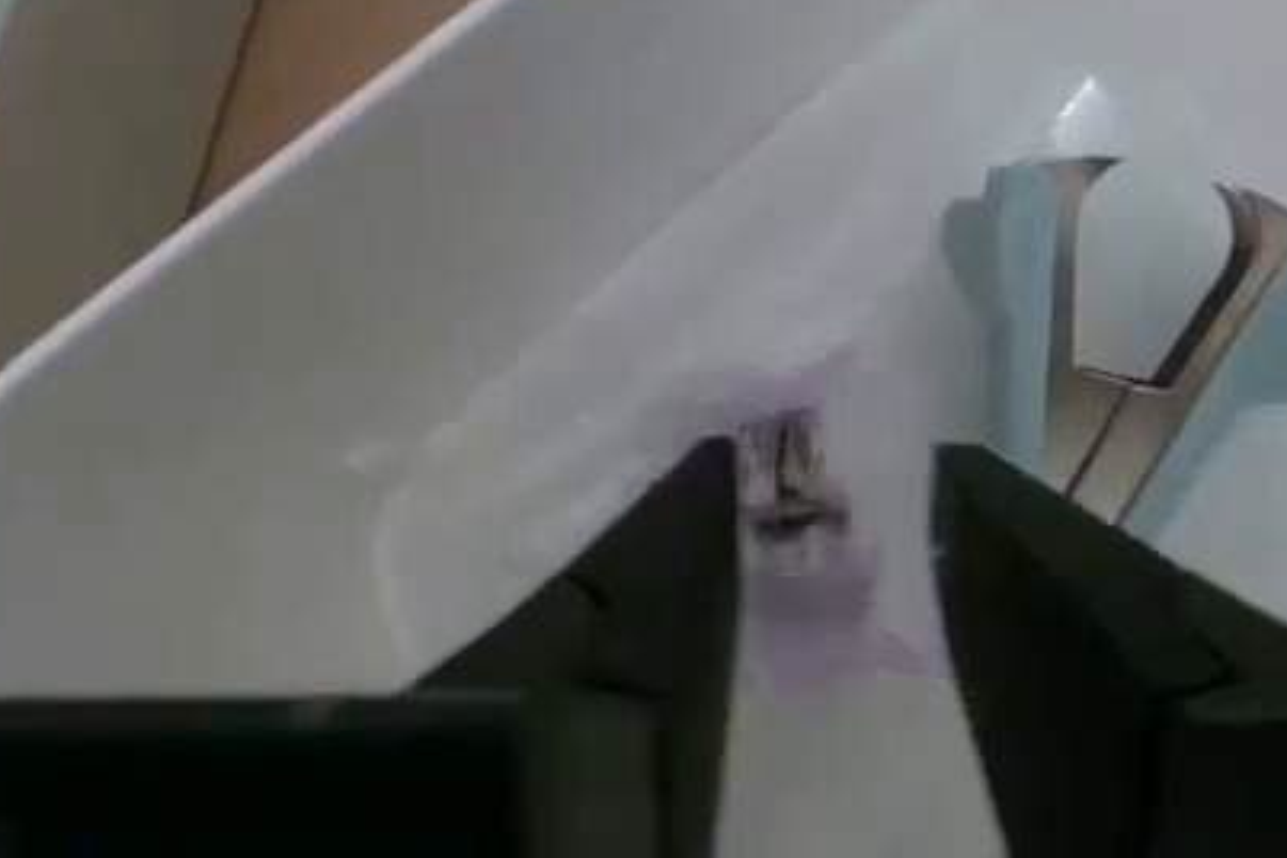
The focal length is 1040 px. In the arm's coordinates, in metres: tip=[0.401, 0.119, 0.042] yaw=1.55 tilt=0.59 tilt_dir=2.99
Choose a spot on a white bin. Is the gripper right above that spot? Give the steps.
White bin: pixel (184, 398)
Going straight down, the gripper lands at: (780, 492)
Error right in the image ≈ -0.058 m
Error up in the image ≈ 0.005 m
Image right, in the arm's axes = (cos(yaw), sin(yaw)) = (cos(1.55), sin(1.55)) = (0.021, 1.000)
Image up, in the arm's axes = (-sin(yaw), cos(yaw)) = (-1.000, 0.021)
Move = error right × image right + error up × image up = -0.058 × (0.021, 1.000) + 0.005 × (-1.000, 0.021) = (-0.006, -0.058) m
Goal = tip + move = (0.401, 0.119) + (-0.006, -0.058) = (0.395, 0.061) m
Length of the move = √((-0.006)² + (-0.058)²) = 0.058 m
Lined up (within 0.02 m)? 0.058 ≥ 0.02, so no
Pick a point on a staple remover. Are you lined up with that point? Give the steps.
Staple remover: pixel (1179, 414)
Going straight down, the gripper lands at: (780, 492)
Error right in the image ≈ 0.050 m
Error up in the image ≈ 0.009 m
Image right, in the arm's axes = (cos(yaw), sin(yaw)) = (cos(1.55), sin(1.55)) = (0.021, 1.000)
Image up, in the arm's axes = (-sin(yaw), cos(yaw)) = (-1.000, 0.021)
Move = error right × image right + error up × image up = 0.050 × (0.021, 1.000) + 0.009 × (-1.000, 0.021) = (-0.008, 0.050) m
Goal = tip + move = (0.401, 0.119) + (-0.008, 0.050) = (0.393, 0.169) m
Length of the move = √((-0.008)² + 0.050²) = 0.051 m
Lined up (within 0.02 m)? 0.051 ≥ 0.02, so no
